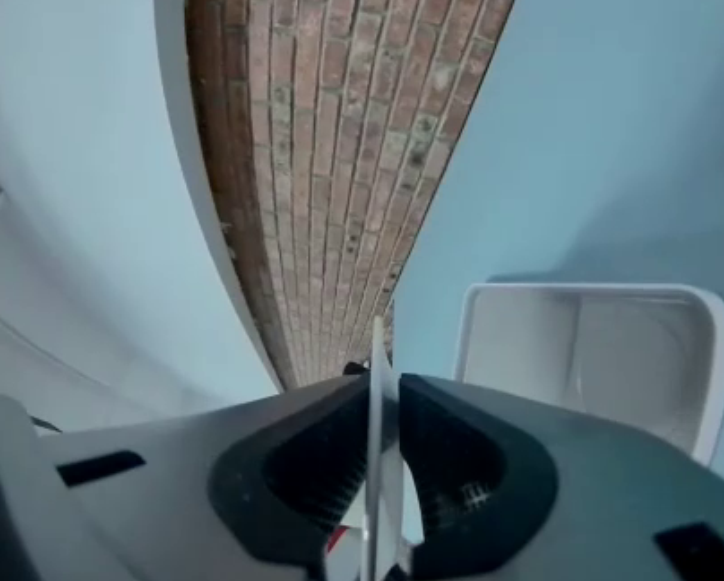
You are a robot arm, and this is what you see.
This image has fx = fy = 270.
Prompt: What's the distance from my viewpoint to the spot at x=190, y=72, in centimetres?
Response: Roughly 50.2 centimetres

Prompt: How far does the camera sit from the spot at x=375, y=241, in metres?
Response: Roughly 0.946 metres

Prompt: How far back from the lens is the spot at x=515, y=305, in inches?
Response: Roughly 11.3 inches

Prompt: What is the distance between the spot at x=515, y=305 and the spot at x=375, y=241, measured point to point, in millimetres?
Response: Roughly 700 millimetres

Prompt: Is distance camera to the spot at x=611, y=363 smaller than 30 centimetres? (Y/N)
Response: Y

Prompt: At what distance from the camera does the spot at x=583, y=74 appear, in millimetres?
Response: Roughly 189 millimetres

